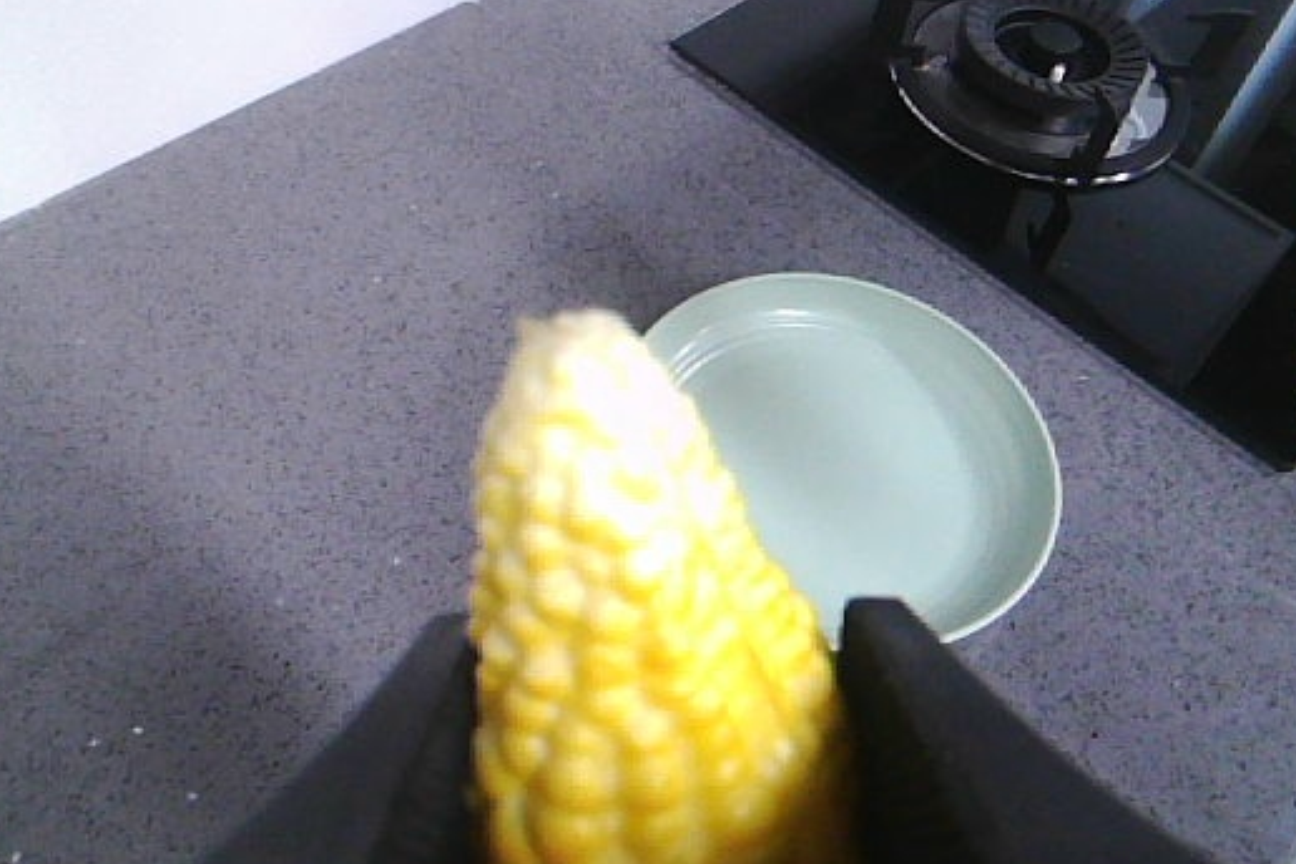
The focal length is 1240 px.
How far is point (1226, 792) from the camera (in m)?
0.490
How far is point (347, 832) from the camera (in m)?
0.079
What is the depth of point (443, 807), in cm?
9.1
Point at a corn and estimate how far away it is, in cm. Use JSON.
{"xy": [664, 754], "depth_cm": 9.6}
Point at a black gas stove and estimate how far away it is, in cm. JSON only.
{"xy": [1076, 59], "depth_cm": 72.0}
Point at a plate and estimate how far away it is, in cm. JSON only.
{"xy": [885, 448], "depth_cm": 56.9}
